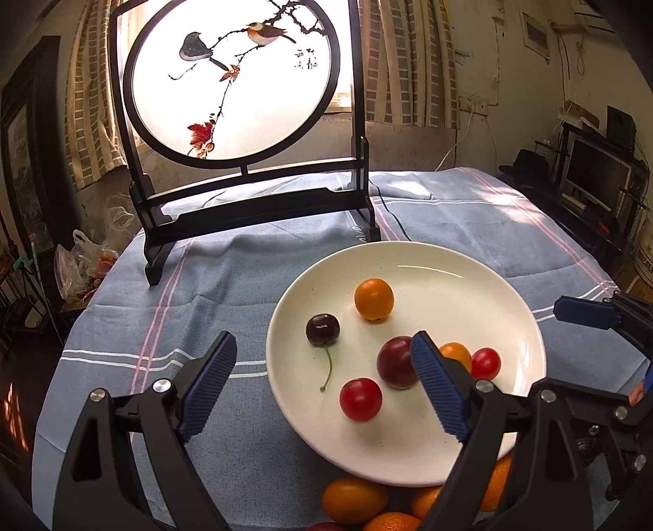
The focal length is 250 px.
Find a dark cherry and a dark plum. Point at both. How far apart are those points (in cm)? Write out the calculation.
Dark cherry: at (322, 330), depth: about 21.0 cm
Dark plum: at (394, 362), depth: about 16.7 cm
Offset in the image plane: about 5.5 cm
Depth offset = 21.0 - 16.7 = 4.3 cm
Straight-line distance = sqrt(offset in the image plane^2 + depth offset^2) = sqrt(5.5^2 + 4.3^2) = 7.0 cm
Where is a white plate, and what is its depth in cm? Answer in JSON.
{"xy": [469, 269], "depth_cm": 25.7}
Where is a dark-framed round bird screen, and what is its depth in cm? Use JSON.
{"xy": [241, 82], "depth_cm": 24.8}
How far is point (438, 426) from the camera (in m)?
0.149
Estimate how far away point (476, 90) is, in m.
0.797
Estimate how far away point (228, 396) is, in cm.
18.7
